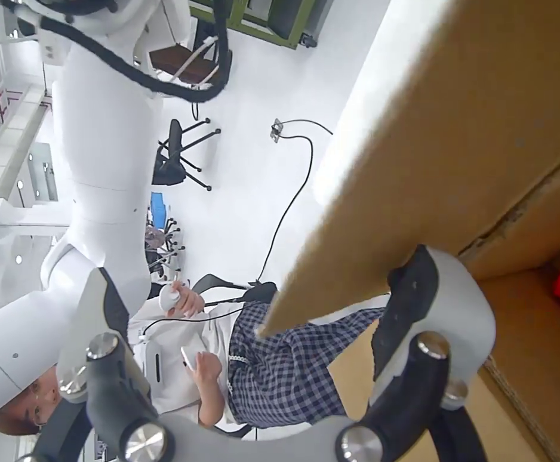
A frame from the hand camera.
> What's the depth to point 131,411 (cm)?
6.0
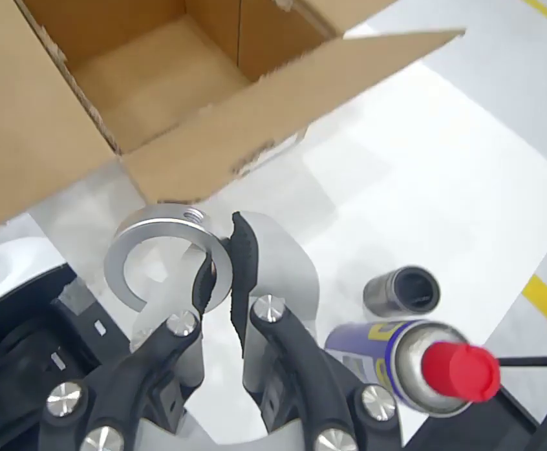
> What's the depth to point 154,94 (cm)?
44.1
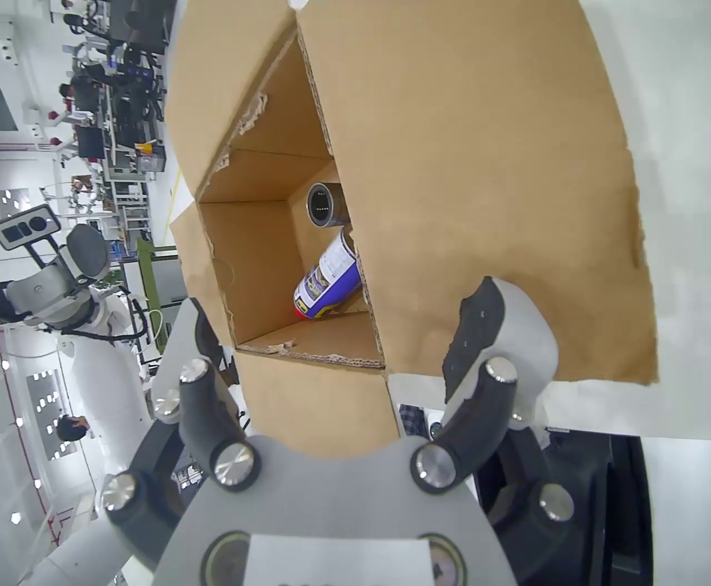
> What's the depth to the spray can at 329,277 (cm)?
33.9
